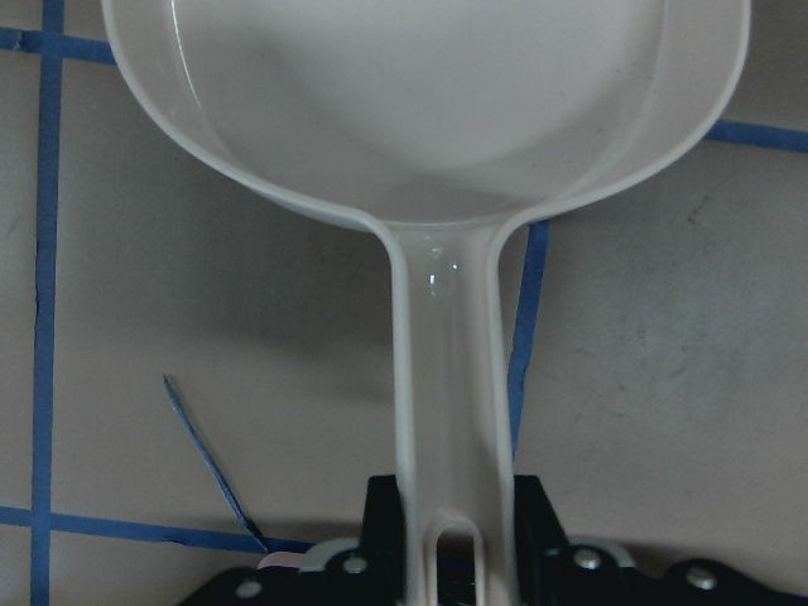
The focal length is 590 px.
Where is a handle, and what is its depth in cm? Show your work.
Position in the image: (452, 434)
Edges: (395, 420), (506, 414)
Span in the image = √((506 − 395)² + (420 − 414)²) = 111 px
Real span ≈ 3.0 cm
Distance = focal length × real span / span in the image = 590 × 3.0 / 111 = 15.9 cm
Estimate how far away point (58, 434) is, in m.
0.293
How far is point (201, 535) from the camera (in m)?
0.300
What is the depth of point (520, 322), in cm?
28.5
